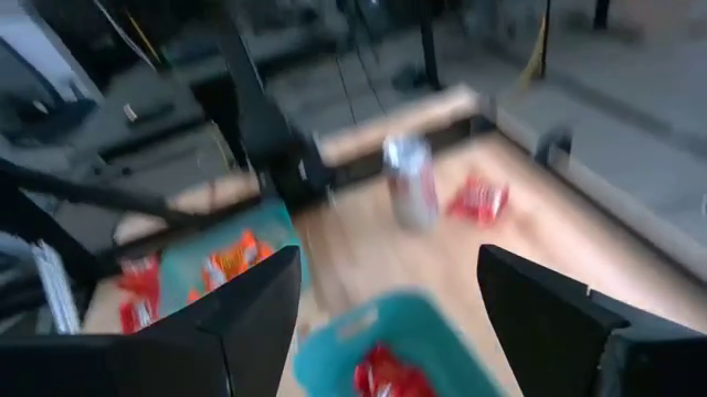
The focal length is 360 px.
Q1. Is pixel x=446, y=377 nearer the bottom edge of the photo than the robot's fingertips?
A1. Yes.

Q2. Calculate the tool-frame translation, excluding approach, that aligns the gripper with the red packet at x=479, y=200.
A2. 16.3 cm to the right, then 13.0 cm down.

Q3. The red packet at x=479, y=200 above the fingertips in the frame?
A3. Yes.

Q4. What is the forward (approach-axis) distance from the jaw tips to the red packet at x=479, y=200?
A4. 39.3 cm.

